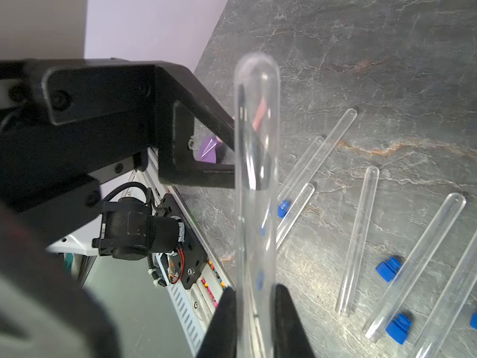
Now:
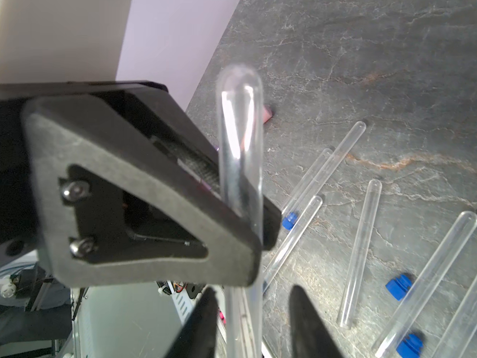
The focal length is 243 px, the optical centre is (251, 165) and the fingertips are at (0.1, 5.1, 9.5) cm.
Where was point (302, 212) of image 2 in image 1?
[294, 200]
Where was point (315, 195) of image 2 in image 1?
[308, 183]
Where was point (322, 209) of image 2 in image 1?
[314, 196]
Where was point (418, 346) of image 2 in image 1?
[406, 326]
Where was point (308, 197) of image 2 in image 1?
[300, 185]
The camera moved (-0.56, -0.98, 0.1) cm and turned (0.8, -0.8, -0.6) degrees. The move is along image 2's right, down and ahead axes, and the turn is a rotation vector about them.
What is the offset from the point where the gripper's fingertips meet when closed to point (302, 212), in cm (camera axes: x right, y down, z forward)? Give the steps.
In image 1: (294, 200)
Lens distortion: small
Without the rotation = (294, 200) rotated by (-0.8, 0.8, 0.6) degrees = (297, 204)
Parallax in y = 204 - 212 = -8 px, too small to triangulate
Depth ≈ 32.0 cm
Right of the camera ≈ 6.8 cm
Down from the camera ≈ 5.9 cm
Offset = (right, down, depth) - fingertips = (6.8, 5.9, 32.0) - (0.1, 5.1, 9.5) = (6.7, 0.8, 22.5) cm
Between the fingers? no
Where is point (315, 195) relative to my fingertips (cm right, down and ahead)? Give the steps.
In image 1: (308, 183)
Lens distortion: small
Without the rotation = (308, 183) rotated by (-0.8, 0.8, 0.6) degrees = (311, 187)
Parallax in y = 187 - 195 = -8 px, too small to triangulate
Depth ≈ 31.8 cm
Right of the camera ≈ 8.5 cm
Down from the camera ≈ 3.8 cm
Offset = (right, down, depth) - fingertips = (8.5, 3.8, 31.8) - (0.1, 5.1, 9.5) = (8.4, -1.3, 22.3) cm
Between the fingers? no
